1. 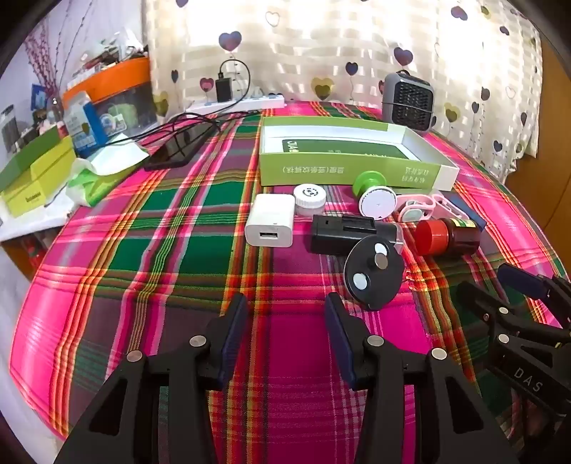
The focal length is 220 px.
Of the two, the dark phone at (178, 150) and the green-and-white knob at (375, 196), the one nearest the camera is the green-and-white knob.
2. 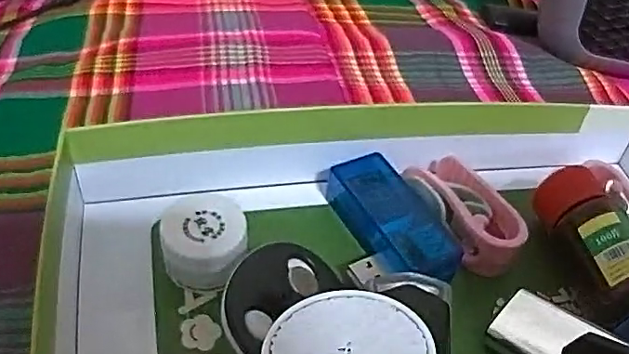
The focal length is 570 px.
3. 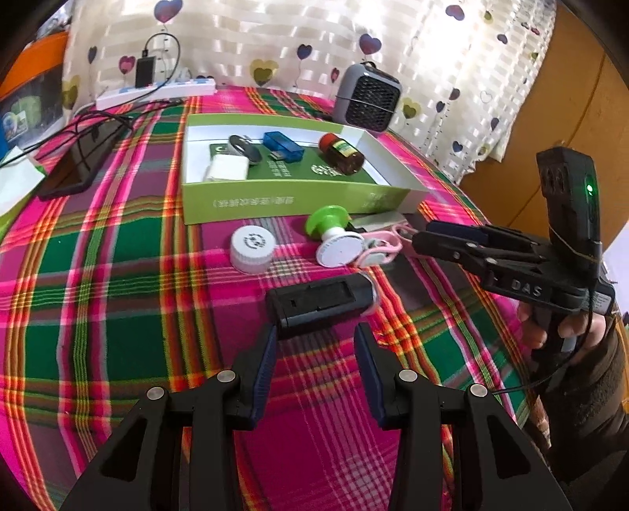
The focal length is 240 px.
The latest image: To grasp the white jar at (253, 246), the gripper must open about 2.6 cm.
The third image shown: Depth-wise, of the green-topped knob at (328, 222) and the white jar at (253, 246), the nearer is the white jar.
